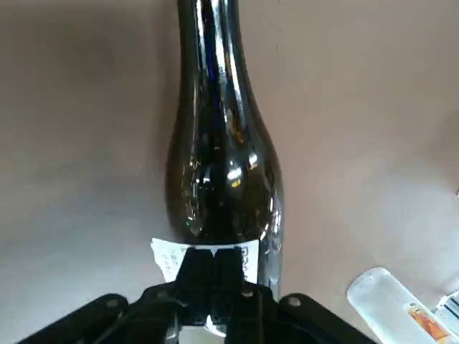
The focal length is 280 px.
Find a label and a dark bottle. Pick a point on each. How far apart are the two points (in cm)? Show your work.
Label: at (417, 311), depth ≈ 41.4 cm
Dark bottle: at (224, 182), depth ≈ 16.2 cm
Gap in the image plane ≈ 34.8 cm
Depth gap = 41.4 - 16.2 = 25.2 cm
Total distance = √(gap in the image plane² + depth gap²) = √(34.8² + 25.2²) = 43.0 cm
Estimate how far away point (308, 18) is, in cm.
19.9
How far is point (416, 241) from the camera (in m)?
0.497
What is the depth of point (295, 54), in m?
0.210
